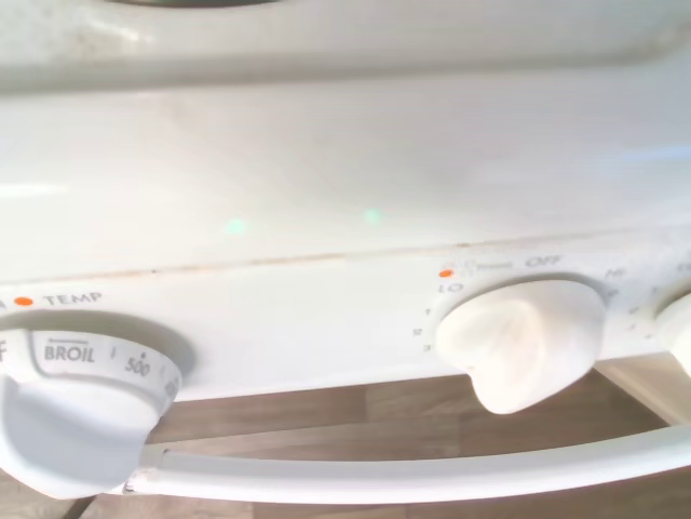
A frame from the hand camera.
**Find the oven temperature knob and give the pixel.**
(76, 411)

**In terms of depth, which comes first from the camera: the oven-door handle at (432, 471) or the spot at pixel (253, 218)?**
spot at pixel (253, 218)

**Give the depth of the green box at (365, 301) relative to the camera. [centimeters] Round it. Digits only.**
not in view

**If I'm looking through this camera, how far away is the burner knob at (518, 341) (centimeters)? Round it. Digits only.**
18

